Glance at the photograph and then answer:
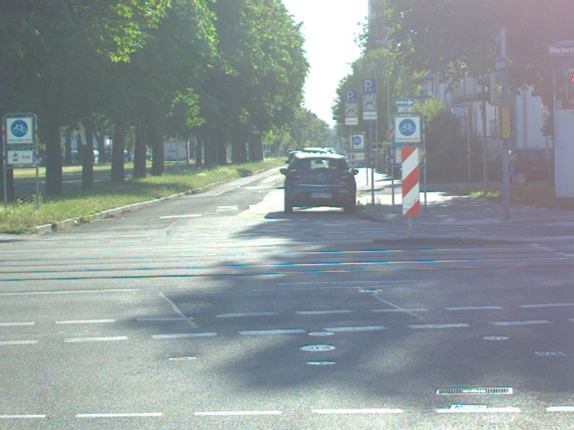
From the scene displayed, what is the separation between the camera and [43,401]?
12385 mm

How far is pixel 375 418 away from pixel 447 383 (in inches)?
71.5

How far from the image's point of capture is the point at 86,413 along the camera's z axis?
38.8ft

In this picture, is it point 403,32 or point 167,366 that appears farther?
point 403,32

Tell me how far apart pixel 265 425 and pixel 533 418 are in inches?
61.5

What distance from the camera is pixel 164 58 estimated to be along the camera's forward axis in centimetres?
7192

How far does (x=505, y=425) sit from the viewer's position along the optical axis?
11.2 m

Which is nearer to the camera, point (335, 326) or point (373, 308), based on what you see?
point (335, 326)

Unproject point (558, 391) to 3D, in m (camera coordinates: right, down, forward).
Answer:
(1.71, 1.11, 12.52)

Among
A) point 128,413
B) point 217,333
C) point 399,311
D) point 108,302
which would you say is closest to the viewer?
point 128,413

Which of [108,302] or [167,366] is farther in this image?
[108,302]

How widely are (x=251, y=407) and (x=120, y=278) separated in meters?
9.76

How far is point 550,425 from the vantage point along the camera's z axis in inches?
441

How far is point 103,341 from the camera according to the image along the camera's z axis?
51.9ft

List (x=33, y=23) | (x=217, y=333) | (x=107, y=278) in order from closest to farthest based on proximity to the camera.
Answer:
1. (x=217, y=333)
2. (x=107, y=278)
3. (x=33, y=23)

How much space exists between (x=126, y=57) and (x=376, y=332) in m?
50.9

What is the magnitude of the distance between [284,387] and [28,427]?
213 cm

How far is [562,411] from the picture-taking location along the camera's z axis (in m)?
11.6

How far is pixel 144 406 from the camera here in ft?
40.0

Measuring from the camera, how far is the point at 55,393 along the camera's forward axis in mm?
12726

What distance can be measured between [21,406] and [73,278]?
32.5 ft

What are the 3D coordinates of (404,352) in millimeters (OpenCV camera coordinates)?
(875, 1014, 14776)

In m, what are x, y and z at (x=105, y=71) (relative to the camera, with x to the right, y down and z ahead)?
(-5.89, -4.65, 64.94)
